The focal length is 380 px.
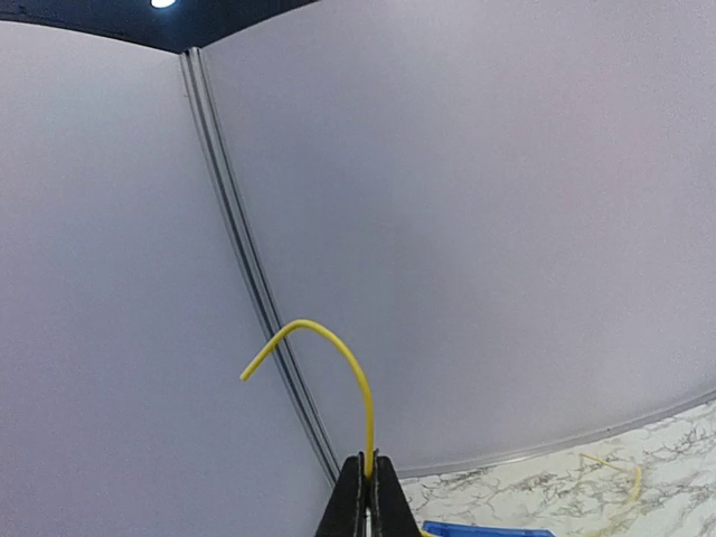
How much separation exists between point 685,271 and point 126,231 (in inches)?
36.61

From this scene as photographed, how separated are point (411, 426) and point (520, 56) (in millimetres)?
713

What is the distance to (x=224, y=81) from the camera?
548 millimetres

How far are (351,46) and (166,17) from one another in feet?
9.474

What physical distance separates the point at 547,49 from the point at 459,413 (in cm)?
68.2

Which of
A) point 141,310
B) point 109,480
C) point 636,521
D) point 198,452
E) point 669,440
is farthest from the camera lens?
point 669,440

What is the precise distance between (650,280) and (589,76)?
387mm

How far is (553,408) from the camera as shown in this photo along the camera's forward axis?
2.256 feet

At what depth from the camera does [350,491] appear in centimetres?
7.3

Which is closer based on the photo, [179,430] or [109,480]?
[109,480]

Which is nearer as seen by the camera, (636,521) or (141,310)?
(141,310)

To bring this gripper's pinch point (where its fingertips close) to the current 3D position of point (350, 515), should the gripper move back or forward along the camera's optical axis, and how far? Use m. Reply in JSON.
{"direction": "back", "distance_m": 0.028}

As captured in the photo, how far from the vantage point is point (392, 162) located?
0.567 metres

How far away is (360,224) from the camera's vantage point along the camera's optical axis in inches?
23.88

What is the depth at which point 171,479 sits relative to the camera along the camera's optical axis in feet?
1.181

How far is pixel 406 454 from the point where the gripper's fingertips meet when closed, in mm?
760

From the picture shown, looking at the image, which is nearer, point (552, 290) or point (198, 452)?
point (198, 452)

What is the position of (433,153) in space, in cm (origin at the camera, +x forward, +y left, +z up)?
(55.5, -10.6, 18.8)

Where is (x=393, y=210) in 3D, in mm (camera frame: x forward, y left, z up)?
(593, -45, 104)

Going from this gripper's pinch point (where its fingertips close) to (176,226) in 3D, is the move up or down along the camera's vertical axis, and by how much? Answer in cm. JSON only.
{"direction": "up", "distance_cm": 12.3}

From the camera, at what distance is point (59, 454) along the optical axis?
0.234 m

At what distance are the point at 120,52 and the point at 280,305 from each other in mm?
503

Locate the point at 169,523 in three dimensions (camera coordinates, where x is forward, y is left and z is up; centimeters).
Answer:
(32.9, 22.4, -28.2)

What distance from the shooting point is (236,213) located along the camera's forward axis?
2.022ft

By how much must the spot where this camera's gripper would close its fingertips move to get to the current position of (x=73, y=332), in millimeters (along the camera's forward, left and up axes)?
(196, 284, -2)

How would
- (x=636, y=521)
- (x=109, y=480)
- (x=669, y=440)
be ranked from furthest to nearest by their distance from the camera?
(x=669, y=440), (x=636, y=521), (x=109, y=480)

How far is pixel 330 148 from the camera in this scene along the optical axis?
1.871ft
